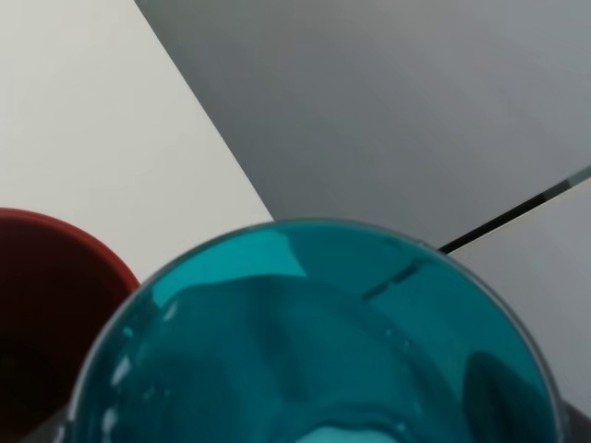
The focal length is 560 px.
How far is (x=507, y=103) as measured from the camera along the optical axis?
0.328m

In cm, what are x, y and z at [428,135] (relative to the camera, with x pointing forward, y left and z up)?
(36.5, -8.4, 5.7)

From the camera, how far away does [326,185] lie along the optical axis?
439 mm

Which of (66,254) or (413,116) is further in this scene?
(413,116)

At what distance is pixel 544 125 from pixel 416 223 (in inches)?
4.20

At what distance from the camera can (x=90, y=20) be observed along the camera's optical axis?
1.023 ft

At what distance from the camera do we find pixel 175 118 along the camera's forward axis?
30.9cm

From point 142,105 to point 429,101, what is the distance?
176mm

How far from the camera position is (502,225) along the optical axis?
348 mm

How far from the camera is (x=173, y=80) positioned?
320 mm

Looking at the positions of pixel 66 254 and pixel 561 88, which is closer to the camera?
pixel 66 254

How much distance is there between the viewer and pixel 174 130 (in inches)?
12.01

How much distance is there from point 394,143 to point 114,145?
187mm

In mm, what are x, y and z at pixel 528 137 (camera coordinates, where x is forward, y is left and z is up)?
(325, -132, 49)

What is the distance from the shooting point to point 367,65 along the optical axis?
37.9 cm

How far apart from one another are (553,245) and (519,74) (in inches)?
3.97

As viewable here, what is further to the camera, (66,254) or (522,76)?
(522,76)

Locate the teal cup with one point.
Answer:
(315, 342)
